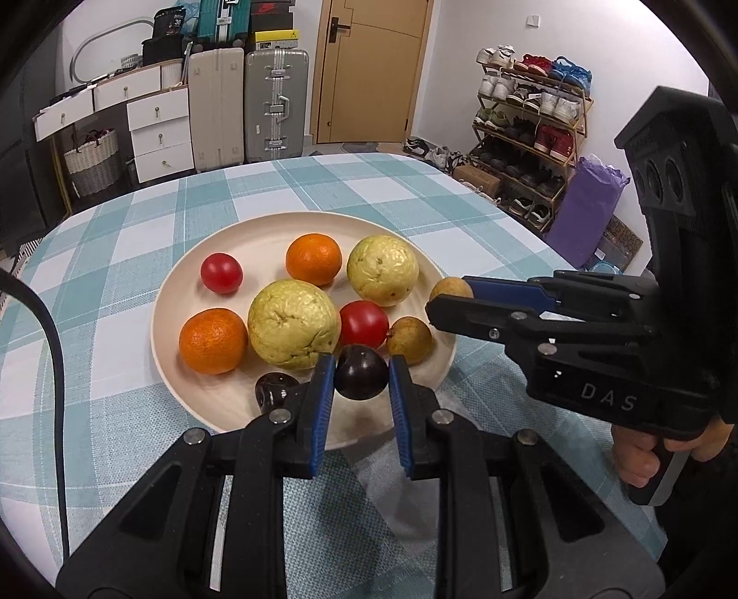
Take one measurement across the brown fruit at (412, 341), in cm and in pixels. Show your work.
Physical size ≈ 3.1 cm
Edges: (389, 329), (432, 352)
Size in pixels = √((432 − 389)² + (352 − 329)²) = 49 px
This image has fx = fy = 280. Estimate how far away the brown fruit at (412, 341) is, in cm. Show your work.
Distance from the camera = focal length × physical size ÷ size in pixels = 280 × 3.1 ÷ 49 = 17.7 cm
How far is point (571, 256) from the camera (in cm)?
130.7
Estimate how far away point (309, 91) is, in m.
1.855
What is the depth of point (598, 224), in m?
1.092
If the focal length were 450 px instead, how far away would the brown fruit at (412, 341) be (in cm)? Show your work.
Distance from the camera = focal length × physical size ÷ size in pixels = 450 × 3.1 ÷ 49 = 28.5 cm
